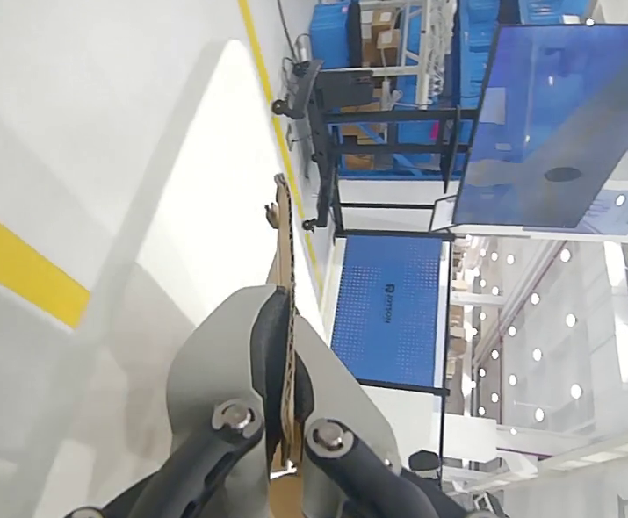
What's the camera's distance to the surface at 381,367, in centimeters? 364.6 cm
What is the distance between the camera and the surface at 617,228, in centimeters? 350.9 cm
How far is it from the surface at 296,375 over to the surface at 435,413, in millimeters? 3571 mm
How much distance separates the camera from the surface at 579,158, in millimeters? 2522 mm
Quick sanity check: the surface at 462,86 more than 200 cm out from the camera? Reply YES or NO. YES
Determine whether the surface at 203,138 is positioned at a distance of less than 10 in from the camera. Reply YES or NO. YES
